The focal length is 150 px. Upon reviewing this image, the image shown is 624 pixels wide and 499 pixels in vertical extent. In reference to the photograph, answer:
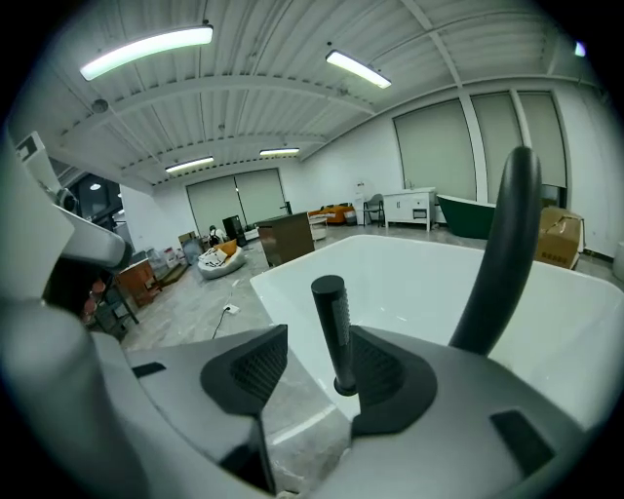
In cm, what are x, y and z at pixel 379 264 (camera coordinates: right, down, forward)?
(37.4, 6.9, 81.1)

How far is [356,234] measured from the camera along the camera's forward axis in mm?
3296

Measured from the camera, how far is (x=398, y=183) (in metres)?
3.142

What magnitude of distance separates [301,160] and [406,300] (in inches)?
253.77

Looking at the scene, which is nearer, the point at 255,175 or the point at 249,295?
the point at 249,295

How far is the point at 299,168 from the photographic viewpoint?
18.706 ft

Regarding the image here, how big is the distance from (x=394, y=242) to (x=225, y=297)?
197.4cm

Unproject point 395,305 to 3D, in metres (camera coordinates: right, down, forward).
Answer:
(0.451, 0.298, 0.745)

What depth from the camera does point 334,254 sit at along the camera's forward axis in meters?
0.837

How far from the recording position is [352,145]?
3.704 m

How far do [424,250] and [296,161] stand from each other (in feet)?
21.018

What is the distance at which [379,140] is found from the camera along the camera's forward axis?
304.5 cm

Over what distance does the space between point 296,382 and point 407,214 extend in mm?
3269

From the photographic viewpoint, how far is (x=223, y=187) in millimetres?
4478

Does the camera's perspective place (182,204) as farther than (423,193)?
Yes

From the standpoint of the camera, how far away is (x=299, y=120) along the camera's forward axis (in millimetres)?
2883

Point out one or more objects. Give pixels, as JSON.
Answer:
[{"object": "spout", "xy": [502, 254]}, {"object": "small round holder", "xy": [346, 387]}]

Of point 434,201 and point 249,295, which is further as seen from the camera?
point 434,201
